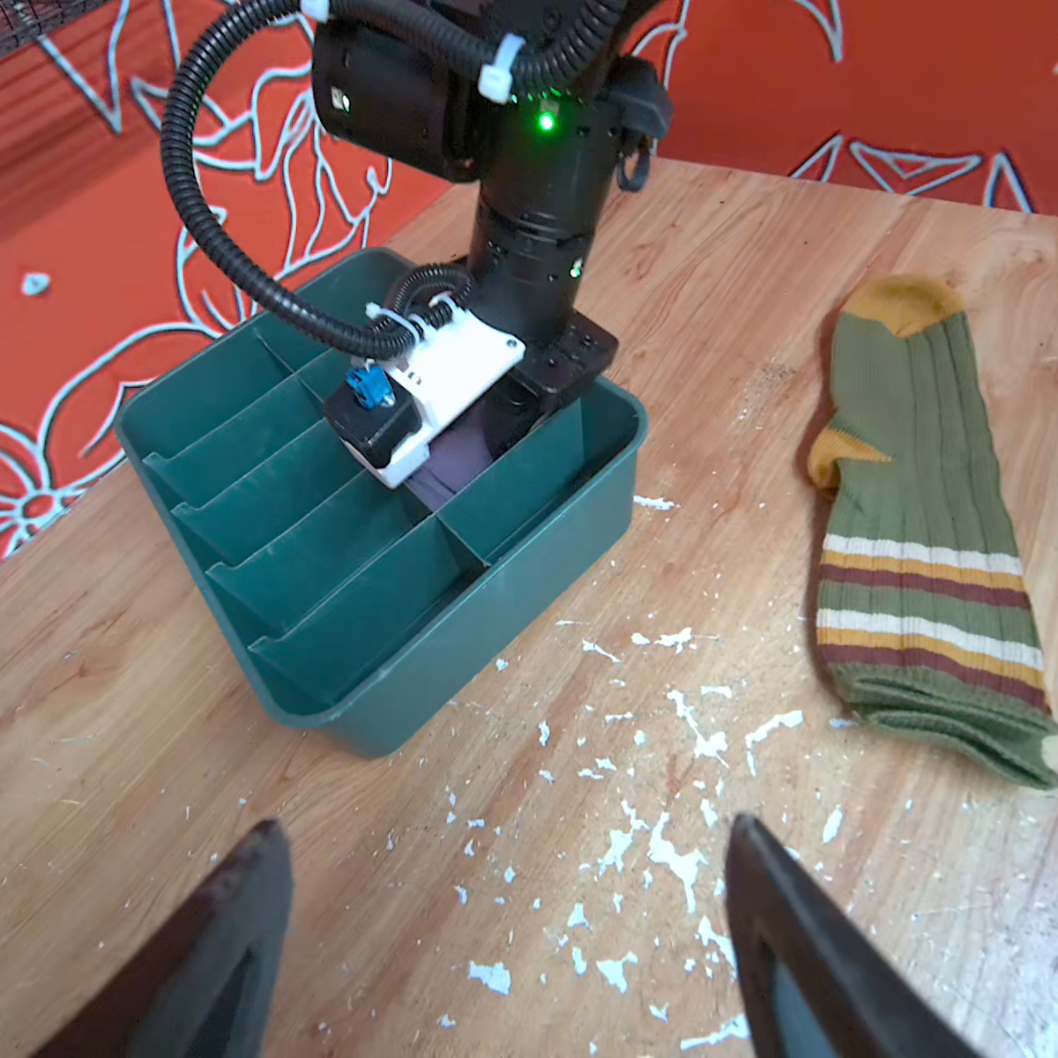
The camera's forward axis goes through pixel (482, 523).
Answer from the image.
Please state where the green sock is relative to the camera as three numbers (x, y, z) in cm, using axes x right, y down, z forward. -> (21.1, 5.4, 29.6)
